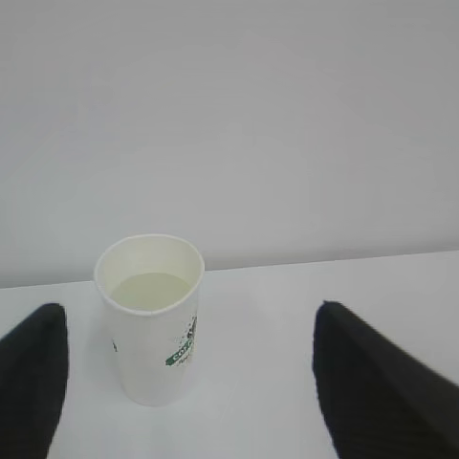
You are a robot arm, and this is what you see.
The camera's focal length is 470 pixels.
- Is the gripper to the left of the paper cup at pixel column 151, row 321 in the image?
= no
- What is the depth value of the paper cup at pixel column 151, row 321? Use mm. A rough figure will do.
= 305
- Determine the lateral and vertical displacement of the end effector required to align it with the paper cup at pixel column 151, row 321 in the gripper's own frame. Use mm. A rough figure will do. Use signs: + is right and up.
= (-23, -102)
